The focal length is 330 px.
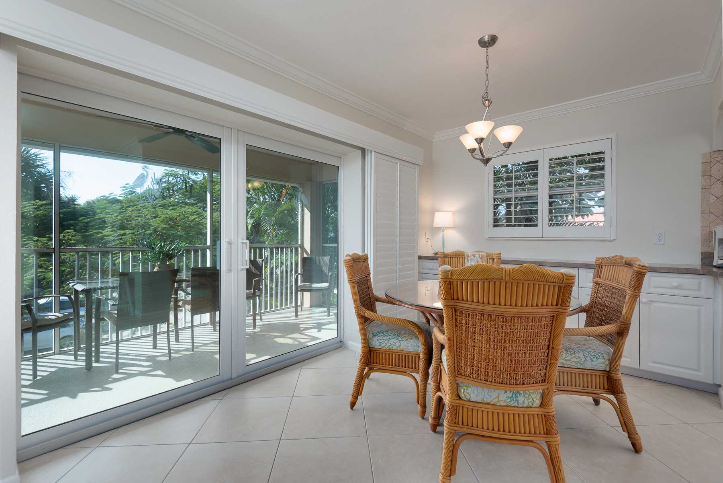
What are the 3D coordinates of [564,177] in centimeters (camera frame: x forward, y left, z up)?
(346, -215, 68)

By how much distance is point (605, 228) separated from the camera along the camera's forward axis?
3223mm

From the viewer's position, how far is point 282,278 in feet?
10.0

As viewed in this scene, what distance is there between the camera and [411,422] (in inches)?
81.0

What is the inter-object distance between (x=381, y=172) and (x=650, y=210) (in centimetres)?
254

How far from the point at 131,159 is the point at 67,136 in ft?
1.05

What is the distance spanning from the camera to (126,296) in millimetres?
2104

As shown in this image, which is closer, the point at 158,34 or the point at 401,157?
the point at 158,34

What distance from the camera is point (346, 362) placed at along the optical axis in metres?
3.08

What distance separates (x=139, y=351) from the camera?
2145 millimetres

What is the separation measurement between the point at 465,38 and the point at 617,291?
1.95 metres

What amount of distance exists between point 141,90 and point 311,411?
2.29 m

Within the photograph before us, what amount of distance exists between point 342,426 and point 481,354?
3.67 feet

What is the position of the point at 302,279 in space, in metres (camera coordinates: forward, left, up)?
(3.23, 0.58, -0.38)

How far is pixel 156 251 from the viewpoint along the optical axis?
2.22 metres

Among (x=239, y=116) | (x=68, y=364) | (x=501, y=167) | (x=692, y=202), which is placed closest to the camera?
(x=68, y=364)

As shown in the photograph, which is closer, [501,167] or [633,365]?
[633,365]

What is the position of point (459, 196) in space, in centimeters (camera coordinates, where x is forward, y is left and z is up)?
(420, -126, 58)

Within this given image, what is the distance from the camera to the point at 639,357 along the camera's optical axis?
2.73m

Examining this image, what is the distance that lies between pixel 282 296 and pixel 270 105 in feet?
5.40

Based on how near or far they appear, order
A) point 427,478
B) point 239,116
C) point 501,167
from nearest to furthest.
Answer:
point 427,478 < point 239,116 < point 501,167

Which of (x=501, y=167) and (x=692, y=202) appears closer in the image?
(x=692, y=202)

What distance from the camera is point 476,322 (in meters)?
1.35
